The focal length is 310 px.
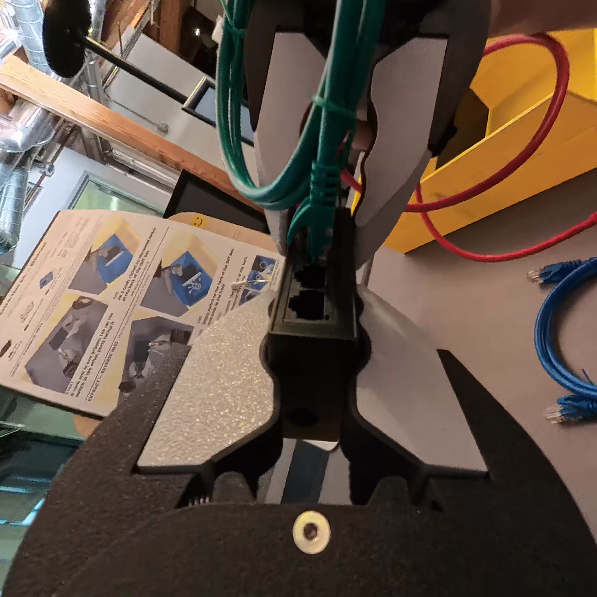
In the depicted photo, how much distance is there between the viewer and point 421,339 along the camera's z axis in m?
0.096

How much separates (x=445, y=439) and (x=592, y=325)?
256 mm

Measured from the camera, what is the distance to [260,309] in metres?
0.111

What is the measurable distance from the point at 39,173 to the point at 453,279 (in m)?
4.562

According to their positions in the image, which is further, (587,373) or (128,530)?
(587,373)

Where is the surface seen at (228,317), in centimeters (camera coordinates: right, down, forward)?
(-2.3, 0.7, 10.7)

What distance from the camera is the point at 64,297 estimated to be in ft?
1.533

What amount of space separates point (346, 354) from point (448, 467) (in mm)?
34

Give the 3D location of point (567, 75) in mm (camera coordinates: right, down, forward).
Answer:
(163, -133, 186)

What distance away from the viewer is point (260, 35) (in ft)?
0.457

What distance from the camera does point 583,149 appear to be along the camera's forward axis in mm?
259

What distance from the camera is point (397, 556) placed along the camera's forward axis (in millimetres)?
44

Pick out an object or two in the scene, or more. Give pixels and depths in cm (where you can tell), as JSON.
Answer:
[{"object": "black switch", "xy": [312, 347], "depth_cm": 8.1}, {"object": "yellow bin", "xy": [582, 129], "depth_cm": 24.3}, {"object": "red cord", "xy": [539, 136]}, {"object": "green coil", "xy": [241, 100]}, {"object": "grey table", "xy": [468, 323], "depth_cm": 33.1}, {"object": "printed instruction sheet", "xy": [104, 302], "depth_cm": 45.1}]

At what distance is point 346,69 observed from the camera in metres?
0.079

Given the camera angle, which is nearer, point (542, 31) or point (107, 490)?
point (107, 490)

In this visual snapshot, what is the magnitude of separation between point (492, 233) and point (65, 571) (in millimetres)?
415

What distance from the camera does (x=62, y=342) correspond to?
436mm
